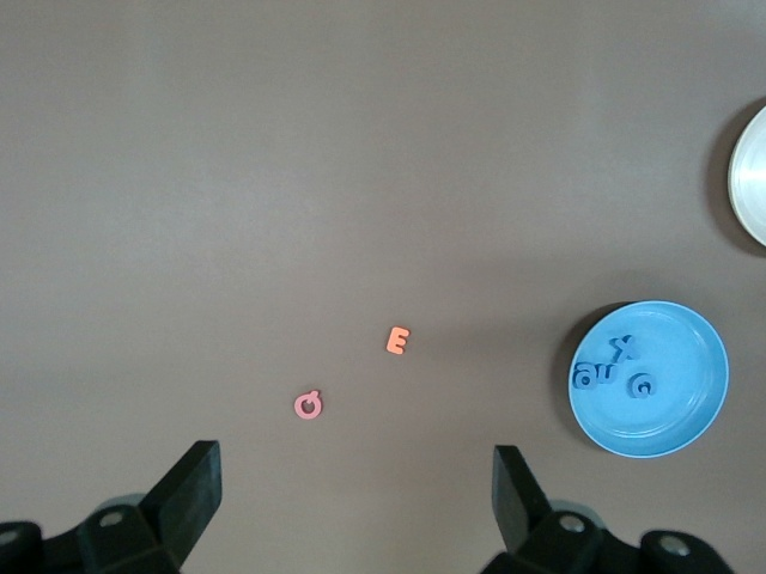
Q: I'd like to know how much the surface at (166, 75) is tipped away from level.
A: 0°
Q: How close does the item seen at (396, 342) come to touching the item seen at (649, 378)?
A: 20.4 centimeters
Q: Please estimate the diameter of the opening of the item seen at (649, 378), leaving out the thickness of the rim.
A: 18.3 centimeters
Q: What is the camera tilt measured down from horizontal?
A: 84°
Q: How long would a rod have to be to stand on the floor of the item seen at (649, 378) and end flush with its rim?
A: 2.0 centimeters
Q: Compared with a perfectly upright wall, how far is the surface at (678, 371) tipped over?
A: 87°
